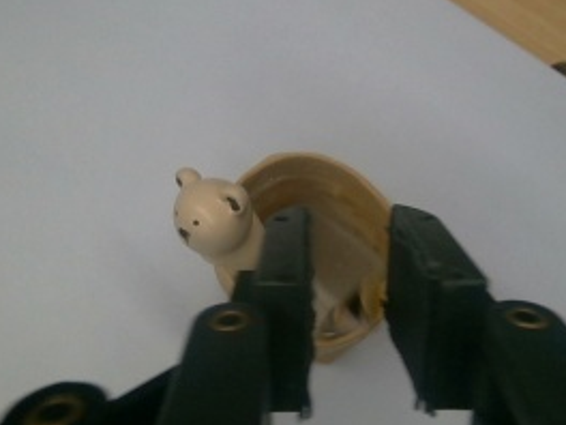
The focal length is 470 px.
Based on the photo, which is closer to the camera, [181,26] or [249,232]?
[249,232]

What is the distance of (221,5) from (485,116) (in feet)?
0.62

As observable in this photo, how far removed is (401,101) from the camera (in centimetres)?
27.9

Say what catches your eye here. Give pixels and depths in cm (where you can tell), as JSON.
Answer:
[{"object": "bear", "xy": [213, 215], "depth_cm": 15.0}, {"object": "pot", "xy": [326, 204]}]

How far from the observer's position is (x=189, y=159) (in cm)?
27.5

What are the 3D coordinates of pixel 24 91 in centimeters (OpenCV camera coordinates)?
(-16.3, -7.7, 30.3)

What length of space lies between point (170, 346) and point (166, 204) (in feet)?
0.26

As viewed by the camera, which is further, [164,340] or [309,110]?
[309,110]

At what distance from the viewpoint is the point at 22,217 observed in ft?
0.88

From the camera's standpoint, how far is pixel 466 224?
0.811ft

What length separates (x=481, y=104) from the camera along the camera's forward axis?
10.78 inches

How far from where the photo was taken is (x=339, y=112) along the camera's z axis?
0.916 ft

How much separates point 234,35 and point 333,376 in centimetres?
22.0

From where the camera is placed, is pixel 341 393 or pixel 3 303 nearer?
pixel 341 393

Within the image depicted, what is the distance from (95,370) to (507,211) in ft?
0.75

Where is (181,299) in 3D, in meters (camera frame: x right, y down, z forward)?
(-0.052, 0.045, 0.244)

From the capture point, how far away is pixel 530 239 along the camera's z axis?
9.50 inches

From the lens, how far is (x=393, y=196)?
25.7 centimetres
